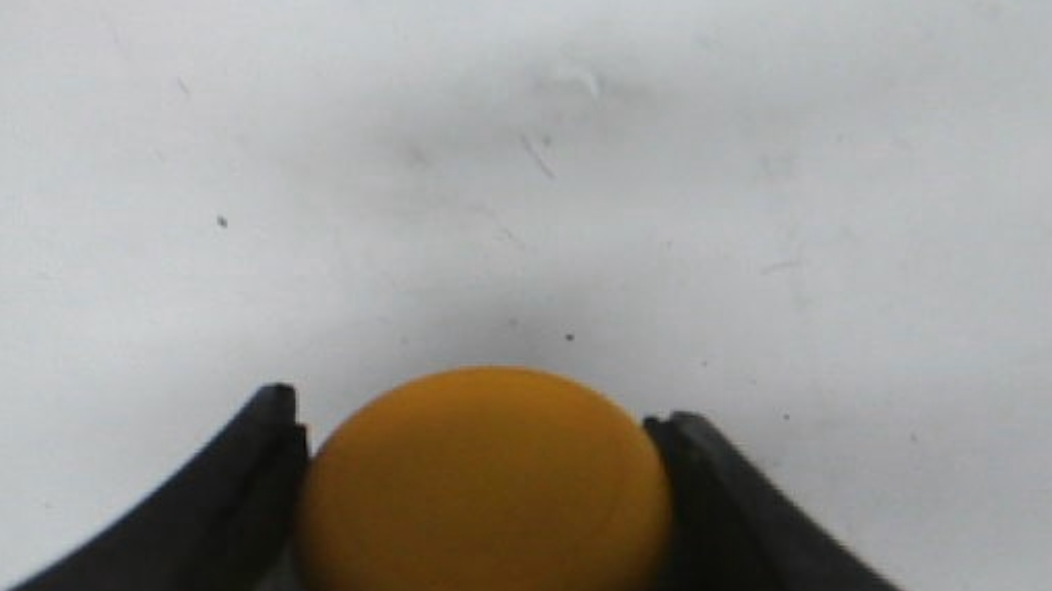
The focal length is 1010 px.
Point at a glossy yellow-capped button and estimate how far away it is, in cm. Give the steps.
Pixel: (484, 523)
Endpoints: (298, 520), (670, 520)
Span in the image = 670 - 298 = 372 px
True span ≈ 3.7 cm
Depth = focal length × true span / span in the image = 1010 × 3.7 / 372 = 10.0 cm
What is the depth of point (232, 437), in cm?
10.5
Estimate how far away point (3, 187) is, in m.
0.244
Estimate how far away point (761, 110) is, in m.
0.239
